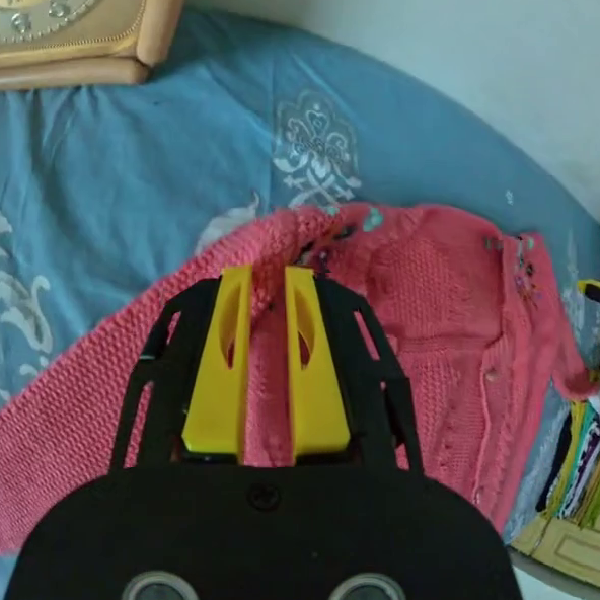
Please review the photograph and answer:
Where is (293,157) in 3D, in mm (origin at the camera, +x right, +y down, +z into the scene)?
(-4, -145, 270)

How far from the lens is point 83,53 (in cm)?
15.9

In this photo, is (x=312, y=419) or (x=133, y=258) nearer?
(x=312, y=419)

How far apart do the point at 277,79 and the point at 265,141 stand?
9.2 centimetres

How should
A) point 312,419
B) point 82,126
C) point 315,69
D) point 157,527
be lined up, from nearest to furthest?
point 157,527 → point 312,419 → point 82,126 → point 315,69

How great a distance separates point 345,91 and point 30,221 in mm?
379

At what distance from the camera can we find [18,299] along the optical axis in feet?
0.58

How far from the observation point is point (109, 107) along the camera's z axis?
20.1 centimetres

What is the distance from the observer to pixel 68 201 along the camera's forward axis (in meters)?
0.19

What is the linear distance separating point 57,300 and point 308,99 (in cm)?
33.5

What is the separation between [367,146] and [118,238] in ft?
0.95

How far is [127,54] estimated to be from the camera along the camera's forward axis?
175mm

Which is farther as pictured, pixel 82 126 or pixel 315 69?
pixel 315 69

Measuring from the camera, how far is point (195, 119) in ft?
0.76

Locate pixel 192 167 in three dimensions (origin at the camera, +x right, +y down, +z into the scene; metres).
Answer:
(-0.098, -0.123, 0.234)

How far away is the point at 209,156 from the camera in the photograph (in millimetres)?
239

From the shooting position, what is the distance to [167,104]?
0.22m

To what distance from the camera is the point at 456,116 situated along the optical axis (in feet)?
1.26

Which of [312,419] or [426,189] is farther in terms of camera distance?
[426,189]

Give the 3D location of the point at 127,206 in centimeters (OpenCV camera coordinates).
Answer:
(-15.2, -8.2, 21.3)

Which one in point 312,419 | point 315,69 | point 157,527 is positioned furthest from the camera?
point 315,69

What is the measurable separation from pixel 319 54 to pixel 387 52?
12.1cm

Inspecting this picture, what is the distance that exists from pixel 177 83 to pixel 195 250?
0.606ft
